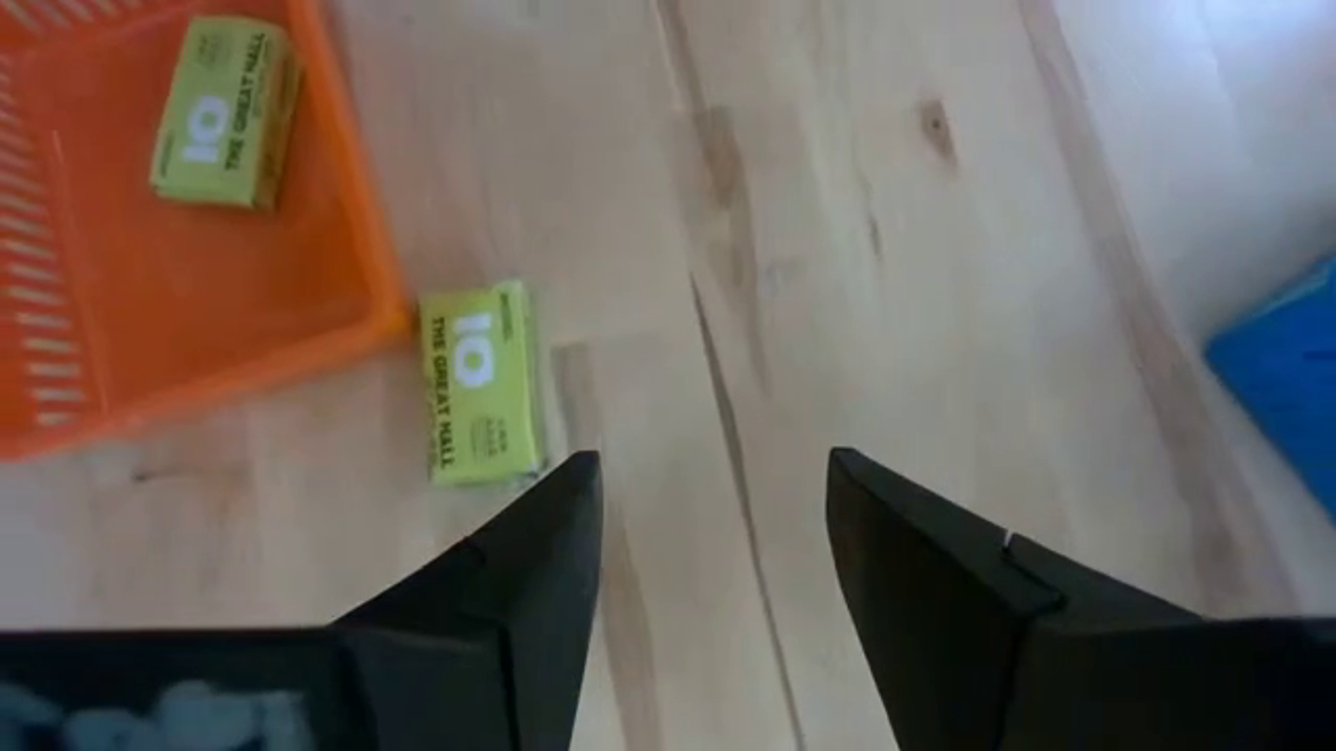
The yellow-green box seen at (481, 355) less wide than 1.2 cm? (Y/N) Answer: N
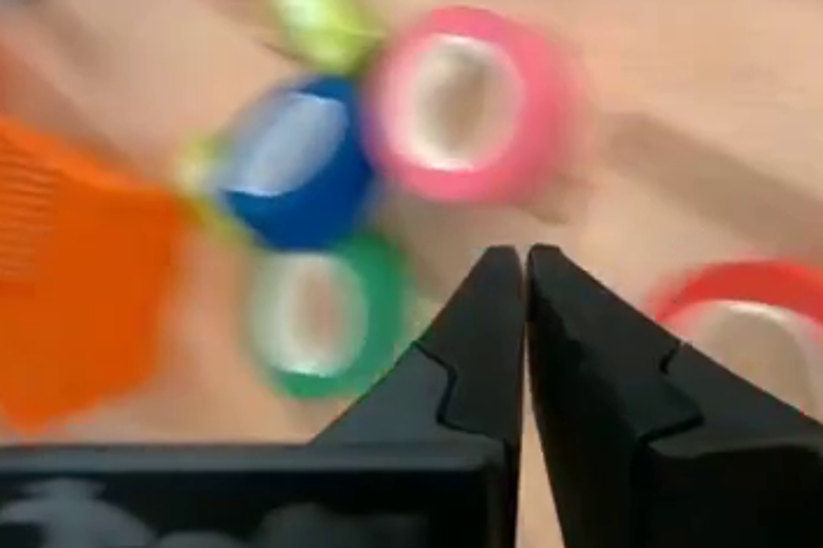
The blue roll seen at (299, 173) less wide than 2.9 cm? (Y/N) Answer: N
